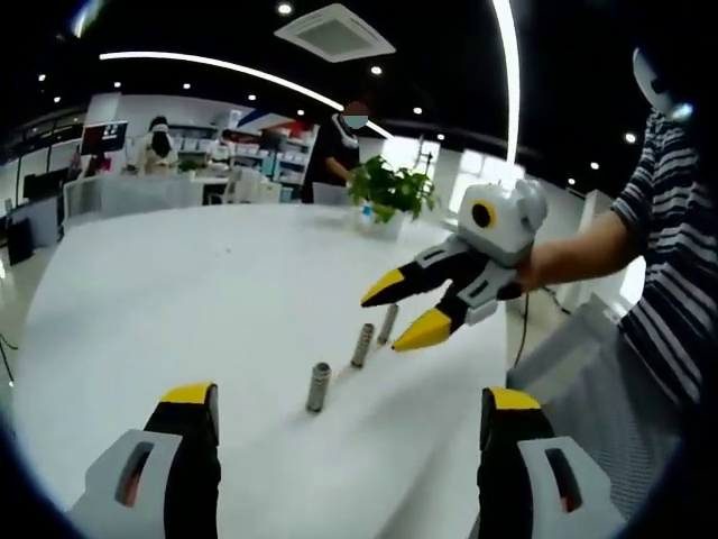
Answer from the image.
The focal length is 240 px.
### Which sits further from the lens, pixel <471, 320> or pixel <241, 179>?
pixel <241, 179>

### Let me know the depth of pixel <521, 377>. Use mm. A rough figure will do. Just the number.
275

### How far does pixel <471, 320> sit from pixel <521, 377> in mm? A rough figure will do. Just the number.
210

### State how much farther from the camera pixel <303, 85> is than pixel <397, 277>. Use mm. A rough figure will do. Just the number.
3231

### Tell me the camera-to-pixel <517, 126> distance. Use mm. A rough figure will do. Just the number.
2716

